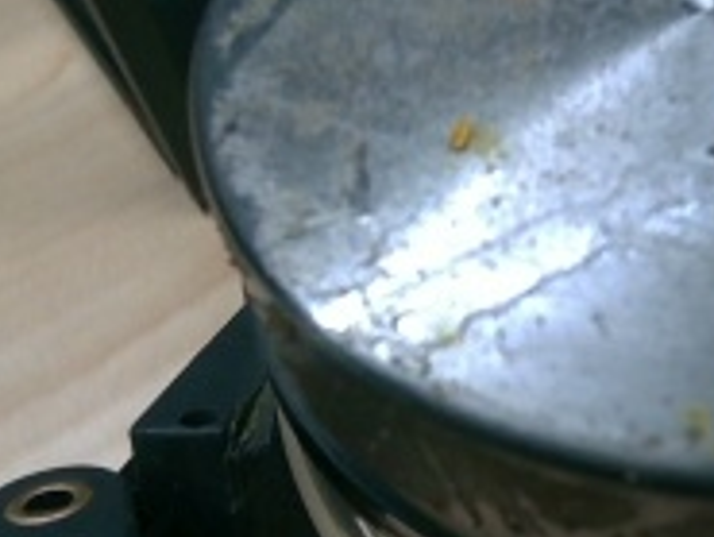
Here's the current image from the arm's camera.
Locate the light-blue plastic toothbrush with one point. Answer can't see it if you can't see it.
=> can't see it
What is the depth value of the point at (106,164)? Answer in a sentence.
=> Looking through the camera, the point at (106,164) is about 25.5 cm away.
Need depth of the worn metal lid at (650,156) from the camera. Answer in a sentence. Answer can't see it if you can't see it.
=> The camera is separated from the worn metal lid at (650,156) by 5.3 cm.
